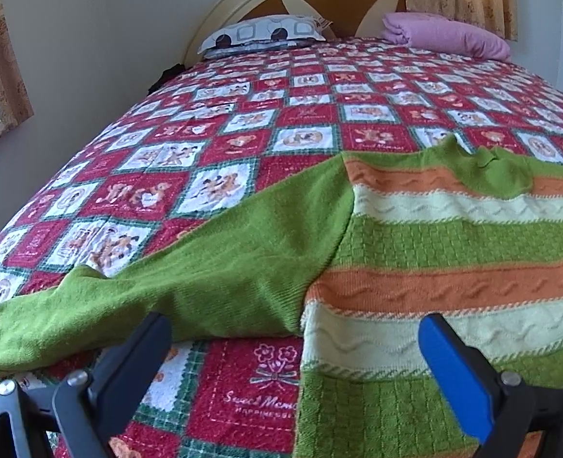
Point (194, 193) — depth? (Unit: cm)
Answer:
32.0
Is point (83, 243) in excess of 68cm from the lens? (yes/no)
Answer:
No.
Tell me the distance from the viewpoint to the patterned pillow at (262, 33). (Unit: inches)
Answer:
44.6
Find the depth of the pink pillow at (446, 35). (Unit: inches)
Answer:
35.0
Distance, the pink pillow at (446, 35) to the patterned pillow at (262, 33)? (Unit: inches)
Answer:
31.8
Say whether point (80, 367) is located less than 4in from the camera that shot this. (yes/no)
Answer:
No.
